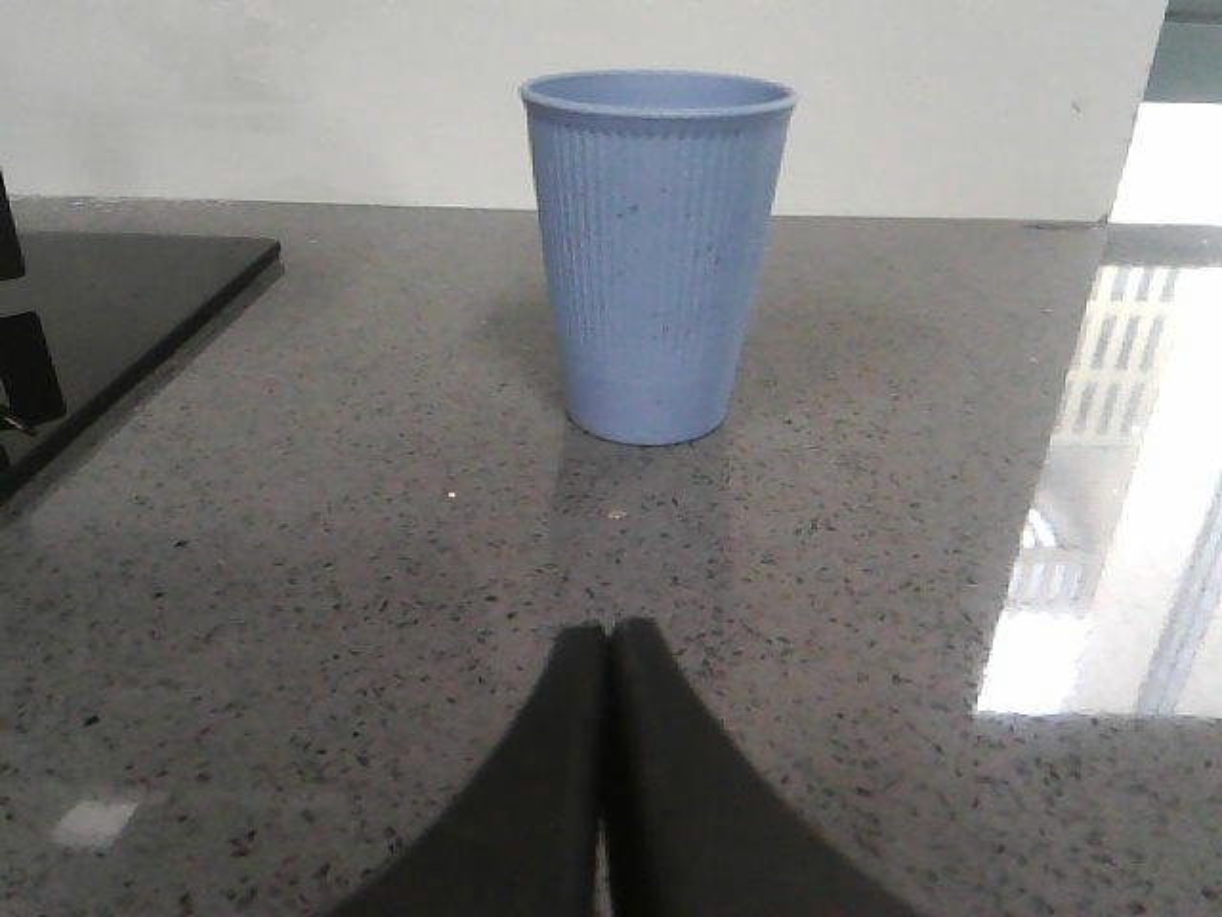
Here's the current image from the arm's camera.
Can the hand, opened 3.9 cm, get around the pale blue ribbed cup?
(1) No (2) Yes

(1)

How long is the pale blue ribbed cup, as best you can tell?
(1) 3 cm (2) 6 cm (3) 13 cm

(3)

Estimate depth: the pale blue ribbed cup.
(1) 44 cm (2) 26 cm

(2)

